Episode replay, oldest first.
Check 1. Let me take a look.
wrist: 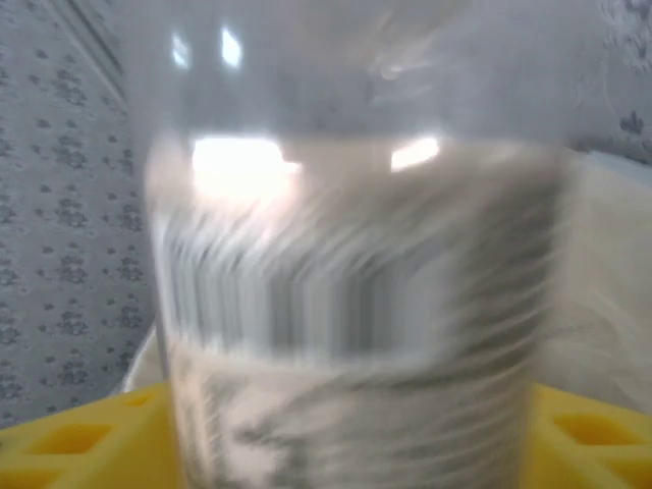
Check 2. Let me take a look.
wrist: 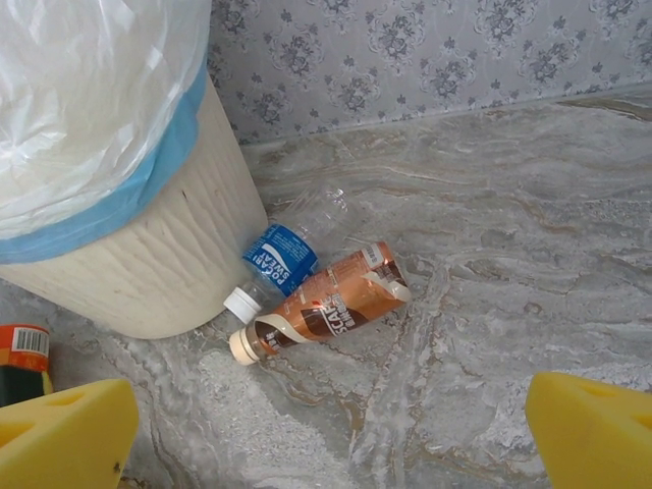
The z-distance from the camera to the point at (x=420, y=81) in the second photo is 19.2 inches.
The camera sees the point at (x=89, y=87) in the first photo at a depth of 21.8 inches.
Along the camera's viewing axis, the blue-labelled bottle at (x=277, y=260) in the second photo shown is 13.9 inches out.
